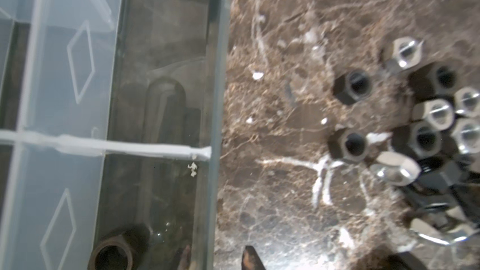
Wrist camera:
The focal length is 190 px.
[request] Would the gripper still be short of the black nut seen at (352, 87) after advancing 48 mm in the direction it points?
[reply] yes
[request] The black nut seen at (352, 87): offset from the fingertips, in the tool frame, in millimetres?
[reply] 97 mm to the right, 63 mm up, 76 mm forward
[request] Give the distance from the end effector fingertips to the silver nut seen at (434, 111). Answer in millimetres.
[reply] 185 mm
